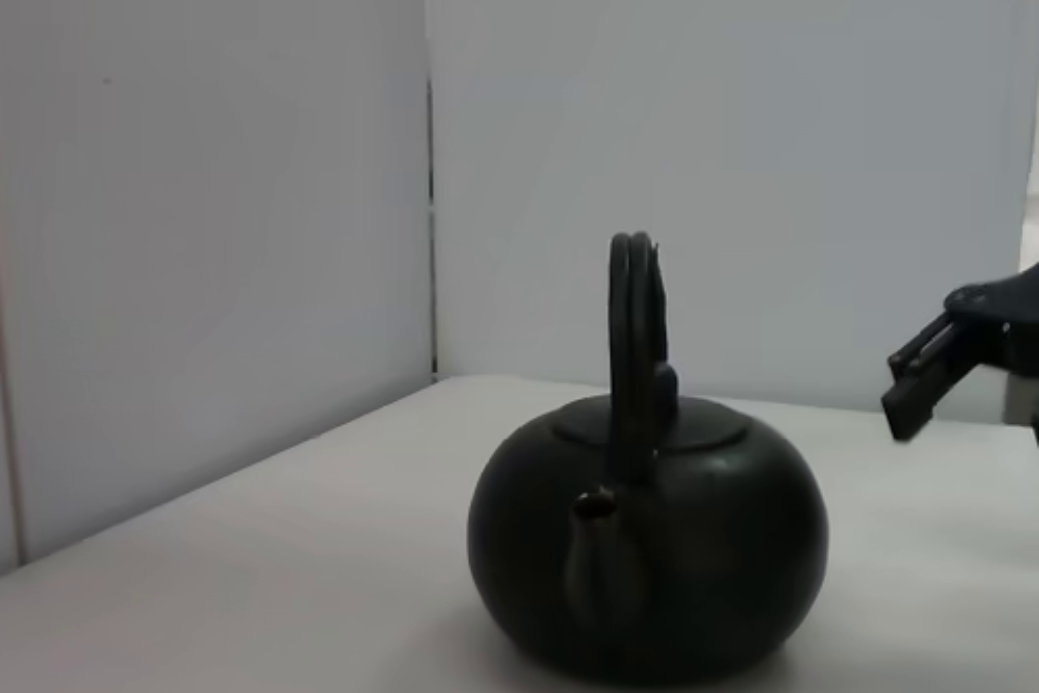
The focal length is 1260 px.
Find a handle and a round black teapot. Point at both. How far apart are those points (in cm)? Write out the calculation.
Handle: pixel (644, 390), depth: about 40.0 cm
Round black teapot: pixel (650, 525), depth: about 39.7 cm
Gap in the image plane: about 4.3 cm
Depth gap = 40.0 - 39.7 = 0.3 cm
Total distance = sqrt(gap in the image plane^2 + depth gap^2) = sqrt(4.3^2 + 0.3^2) = 4.3 cm
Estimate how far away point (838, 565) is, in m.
0.563
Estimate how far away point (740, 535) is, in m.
0.402
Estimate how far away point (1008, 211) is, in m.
0.775
